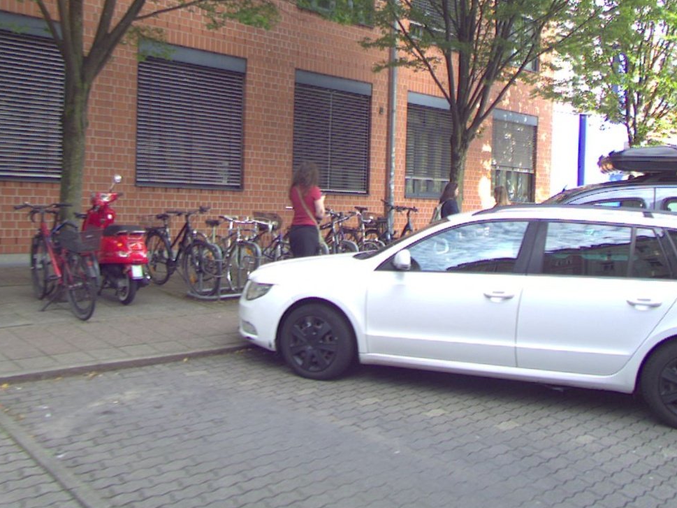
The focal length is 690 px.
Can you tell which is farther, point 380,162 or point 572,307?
point 380,162

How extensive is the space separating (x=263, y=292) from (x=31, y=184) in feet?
21.2

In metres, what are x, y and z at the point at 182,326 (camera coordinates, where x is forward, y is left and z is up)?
(6.91, 1.57, -0.70)

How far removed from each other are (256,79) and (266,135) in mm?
1088

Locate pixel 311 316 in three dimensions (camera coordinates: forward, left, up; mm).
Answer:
(5764, 227, -490)

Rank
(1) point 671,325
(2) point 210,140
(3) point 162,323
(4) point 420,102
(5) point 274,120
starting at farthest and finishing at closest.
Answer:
1. (4) point 420,102
2. (5) point 274,120
3. (2) point 210,140
4. (3) point 162,323
5. (1) point 671,325

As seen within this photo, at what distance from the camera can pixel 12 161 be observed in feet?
34.6

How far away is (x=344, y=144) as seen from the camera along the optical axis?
15.6 meters

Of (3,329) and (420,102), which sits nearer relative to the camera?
(3,329)

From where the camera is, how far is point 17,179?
10.5 m

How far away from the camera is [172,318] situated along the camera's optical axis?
729 centimetres

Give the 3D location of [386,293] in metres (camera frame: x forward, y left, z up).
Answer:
(5.55, -0.37, -0.30)

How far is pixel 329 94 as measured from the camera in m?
15.2

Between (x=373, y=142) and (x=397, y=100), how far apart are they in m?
1.30

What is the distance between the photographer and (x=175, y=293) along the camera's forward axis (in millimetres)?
8691

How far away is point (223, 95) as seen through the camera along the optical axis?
13.2 m

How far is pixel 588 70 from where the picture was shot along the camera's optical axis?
765 inches

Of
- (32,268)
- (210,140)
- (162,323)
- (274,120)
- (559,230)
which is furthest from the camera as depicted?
(274,120)

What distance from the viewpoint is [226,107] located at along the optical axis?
14839 millimetres

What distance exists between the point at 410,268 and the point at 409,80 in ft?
39.6

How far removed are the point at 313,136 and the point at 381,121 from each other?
210cm

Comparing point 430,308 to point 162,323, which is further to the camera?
point 162,323

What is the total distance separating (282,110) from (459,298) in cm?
956
